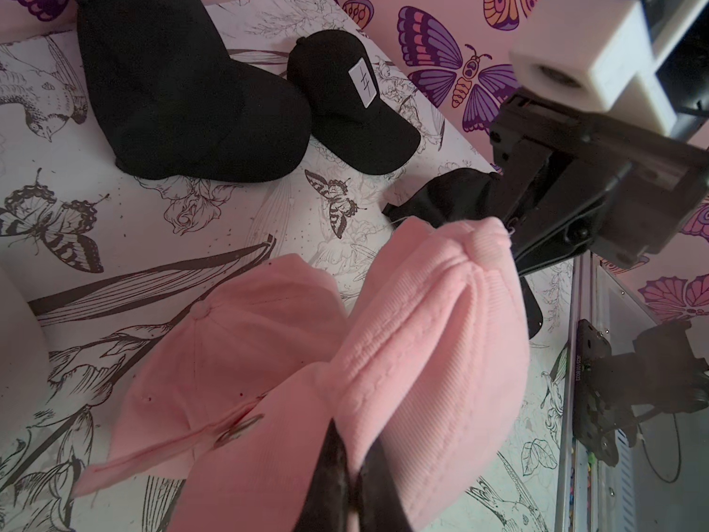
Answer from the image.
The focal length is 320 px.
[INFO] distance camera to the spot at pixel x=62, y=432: 0.201 meters
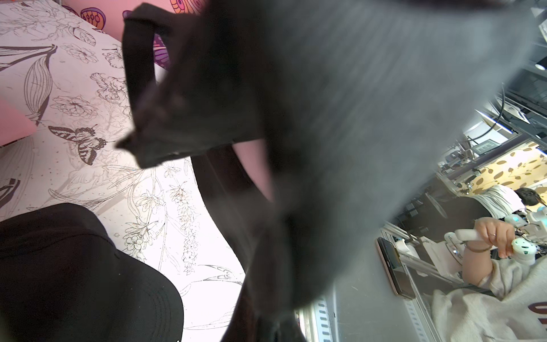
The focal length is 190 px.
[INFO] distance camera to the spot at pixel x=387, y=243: 0.692 meters
